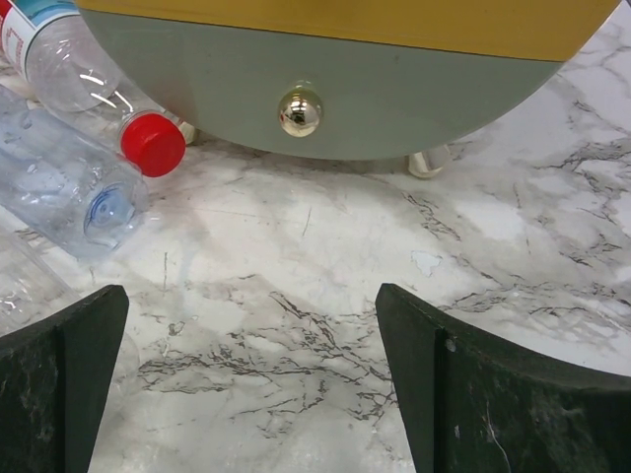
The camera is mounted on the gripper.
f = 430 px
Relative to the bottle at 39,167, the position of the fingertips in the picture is lower.
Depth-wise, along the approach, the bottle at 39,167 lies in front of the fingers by 0.08 m.
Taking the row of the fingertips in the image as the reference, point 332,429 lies below it.
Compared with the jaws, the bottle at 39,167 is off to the left.
